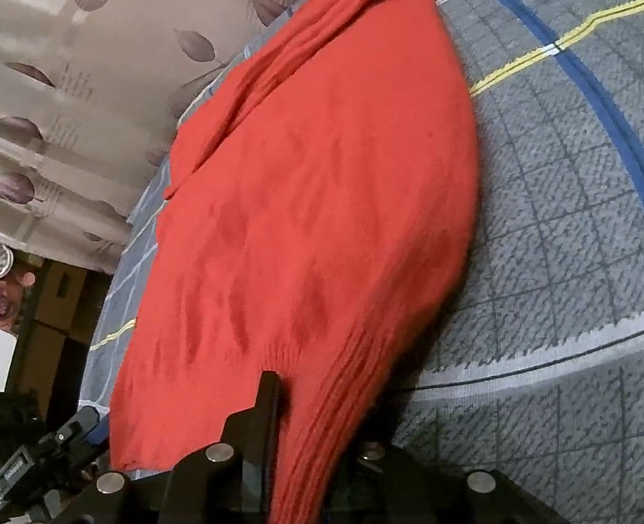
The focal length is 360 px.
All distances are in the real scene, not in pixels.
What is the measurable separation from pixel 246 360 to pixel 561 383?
0.384ft

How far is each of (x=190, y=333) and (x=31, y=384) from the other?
1.195 meters

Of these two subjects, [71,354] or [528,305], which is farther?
[71,354]

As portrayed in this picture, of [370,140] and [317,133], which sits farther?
[317,133]

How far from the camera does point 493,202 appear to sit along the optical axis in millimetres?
103

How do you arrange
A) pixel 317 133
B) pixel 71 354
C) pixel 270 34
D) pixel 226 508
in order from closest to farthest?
pixel 226 508 → pixel 317 133 → pixel 270 34 → pixel 71 354

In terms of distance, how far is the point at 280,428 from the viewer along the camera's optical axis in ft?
0.288

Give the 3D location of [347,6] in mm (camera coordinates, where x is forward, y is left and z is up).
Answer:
(250, -25, 218)

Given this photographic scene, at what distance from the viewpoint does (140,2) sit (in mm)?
423

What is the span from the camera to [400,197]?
0.115 metres

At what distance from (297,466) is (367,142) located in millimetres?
126

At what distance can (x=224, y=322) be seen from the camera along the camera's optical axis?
169 mm

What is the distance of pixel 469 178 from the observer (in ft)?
0.344

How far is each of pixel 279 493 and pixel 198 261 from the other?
0.173 meters

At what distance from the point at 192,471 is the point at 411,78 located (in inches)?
6.75

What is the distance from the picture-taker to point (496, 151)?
0.109m

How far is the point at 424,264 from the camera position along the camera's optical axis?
3.87 inches

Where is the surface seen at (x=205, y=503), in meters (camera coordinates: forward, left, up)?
(0.057, 0.023, -0.048)

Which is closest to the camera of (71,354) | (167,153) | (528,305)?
(528,305)

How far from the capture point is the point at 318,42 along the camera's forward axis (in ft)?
0.880

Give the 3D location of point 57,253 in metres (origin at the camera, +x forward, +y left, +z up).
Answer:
(0.981, 0.891, 0.047)

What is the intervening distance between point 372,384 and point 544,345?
0.046 meters
